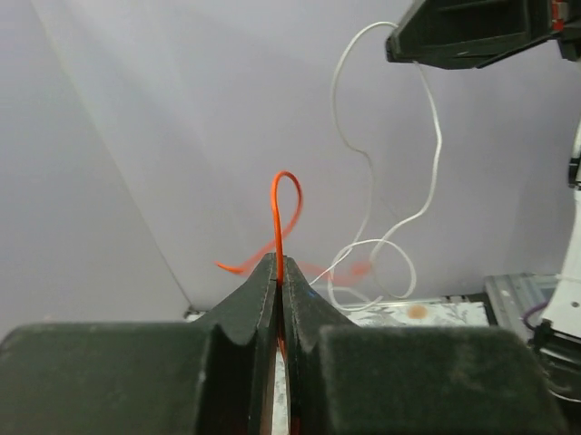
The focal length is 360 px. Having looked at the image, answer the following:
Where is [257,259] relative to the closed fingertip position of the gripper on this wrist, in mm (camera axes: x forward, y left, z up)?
(709, 61, -75)

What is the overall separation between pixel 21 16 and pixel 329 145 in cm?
62.9

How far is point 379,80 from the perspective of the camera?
597 mm

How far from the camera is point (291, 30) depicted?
0.59 meters

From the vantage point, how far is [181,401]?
2.9 centimetres

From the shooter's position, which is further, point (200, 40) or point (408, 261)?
point (408, 261)

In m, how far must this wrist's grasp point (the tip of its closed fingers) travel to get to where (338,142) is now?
0.55

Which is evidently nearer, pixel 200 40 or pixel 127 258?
pixel 200 40

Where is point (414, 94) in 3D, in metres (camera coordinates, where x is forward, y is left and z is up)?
(0.596, -0.221, 0.213)

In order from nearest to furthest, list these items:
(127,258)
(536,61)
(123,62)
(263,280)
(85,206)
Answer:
1. (263,280)
2. (536,61)
3. (123,62)
4. (85,206)
5. (127,258)

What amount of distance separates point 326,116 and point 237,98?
0.17 m

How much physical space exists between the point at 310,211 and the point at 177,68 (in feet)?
1.26

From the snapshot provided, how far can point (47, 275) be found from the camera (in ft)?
2.13

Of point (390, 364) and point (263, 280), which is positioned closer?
point (390, 364)

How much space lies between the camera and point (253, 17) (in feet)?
1.94

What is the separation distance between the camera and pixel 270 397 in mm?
70

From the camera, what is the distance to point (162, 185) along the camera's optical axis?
0.82 metres

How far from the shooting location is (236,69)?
643mm

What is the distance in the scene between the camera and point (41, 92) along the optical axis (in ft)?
2.23

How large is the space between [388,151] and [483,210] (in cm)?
21.4

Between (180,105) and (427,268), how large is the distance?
0.61 meters

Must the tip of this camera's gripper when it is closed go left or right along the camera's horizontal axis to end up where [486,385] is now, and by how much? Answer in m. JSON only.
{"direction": "right", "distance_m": 0.019}

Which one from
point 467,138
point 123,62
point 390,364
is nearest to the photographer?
point 390,364

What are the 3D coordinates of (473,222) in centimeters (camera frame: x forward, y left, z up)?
(68.1, -36.6, -0.3)

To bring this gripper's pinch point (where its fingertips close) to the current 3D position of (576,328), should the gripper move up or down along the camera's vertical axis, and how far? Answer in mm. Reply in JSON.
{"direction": "down", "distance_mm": 109}

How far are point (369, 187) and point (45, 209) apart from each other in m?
0.62

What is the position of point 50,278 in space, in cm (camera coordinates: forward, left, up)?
(65.2, 43.1, -10.7)
